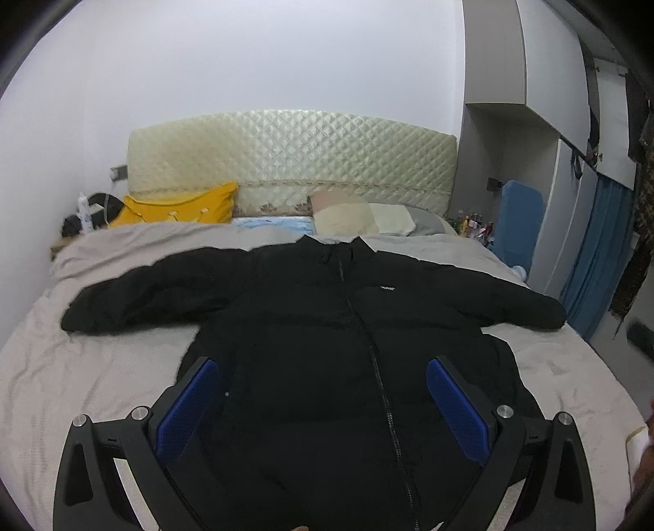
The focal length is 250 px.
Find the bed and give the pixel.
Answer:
(61, 368)

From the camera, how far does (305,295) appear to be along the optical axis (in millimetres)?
500

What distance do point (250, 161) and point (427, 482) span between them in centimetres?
122.9

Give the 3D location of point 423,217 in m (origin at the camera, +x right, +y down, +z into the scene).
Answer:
(0.436, -0.297, 1.010)

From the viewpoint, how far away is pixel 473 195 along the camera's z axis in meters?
1.254

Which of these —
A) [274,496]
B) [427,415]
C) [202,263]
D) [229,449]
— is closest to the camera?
[274,496]

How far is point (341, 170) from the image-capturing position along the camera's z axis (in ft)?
3.607

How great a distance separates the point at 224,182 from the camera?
1047 millimetres

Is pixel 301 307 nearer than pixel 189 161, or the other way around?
pixel 301 307

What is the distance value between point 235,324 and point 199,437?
0.680 ft

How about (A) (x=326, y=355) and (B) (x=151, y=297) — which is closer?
(A) (x=326, y=355)

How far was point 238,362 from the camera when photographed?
1.108ft

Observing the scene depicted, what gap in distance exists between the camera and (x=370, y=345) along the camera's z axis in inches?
14.91

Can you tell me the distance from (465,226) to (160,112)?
1.764 m

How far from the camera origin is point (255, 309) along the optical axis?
434mm

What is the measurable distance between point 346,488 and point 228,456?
13.2cm

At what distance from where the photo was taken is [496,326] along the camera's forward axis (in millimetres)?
501

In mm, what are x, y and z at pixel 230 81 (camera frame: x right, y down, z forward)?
(-452, -983, 852)
